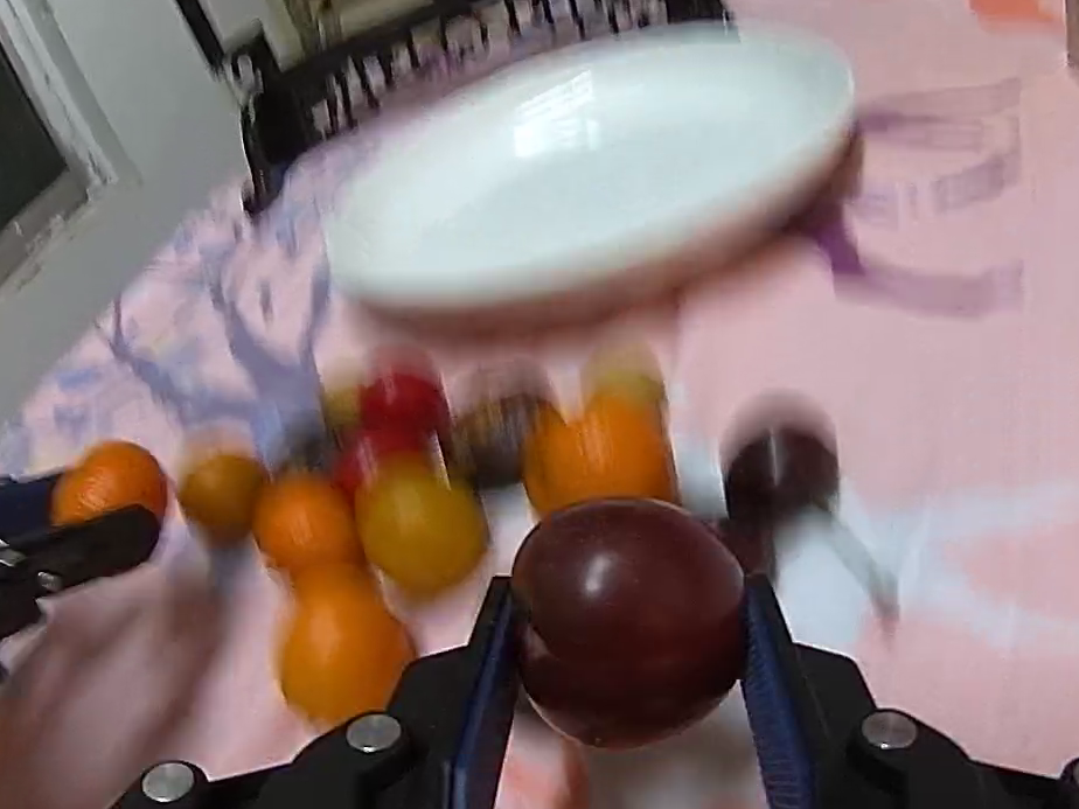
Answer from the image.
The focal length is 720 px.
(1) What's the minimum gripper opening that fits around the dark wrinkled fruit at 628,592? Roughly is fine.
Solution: approx. 0.03 metres
